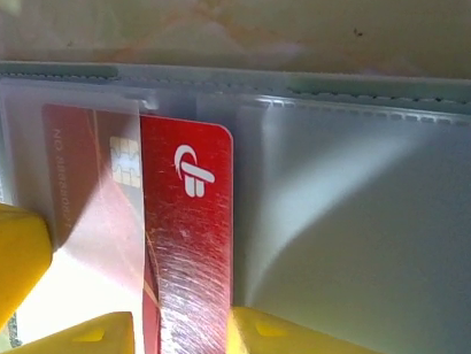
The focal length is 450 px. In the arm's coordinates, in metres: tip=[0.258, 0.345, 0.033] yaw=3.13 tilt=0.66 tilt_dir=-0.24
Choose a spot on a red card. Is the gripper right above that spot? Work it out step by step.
Red card: pixel (190, 260)
Where the gripper would land: (202, 311)
Error right in the image ≈ -0.003 m
Error up in the image ≈ 0.012 m
Image right, in the arm's axes = (cos(yaw), sin(yaw)) = (cos(3.13), sin(3.13)) = (-1.000, 0.012)
Image up, in the arm's axes = (-sin(yaw), cos(yaw)) = (-0.012, -1.000)
Move = error right * image right + error up * image up = -0.003 * (-1.000, 0.012) + 0.012 * (-0.012, -1.000) = (0.003, -0.012) m
New position = tip + move = (0.258, 0.345) + (0.003, -0.012) = (0.261, 0.333) m
Length of the move = sqrt(0.003^2 + (-0.012)^2) = 0.012 m
Lined up (within 0.02 m)? 0.012 < 0.02, so yes
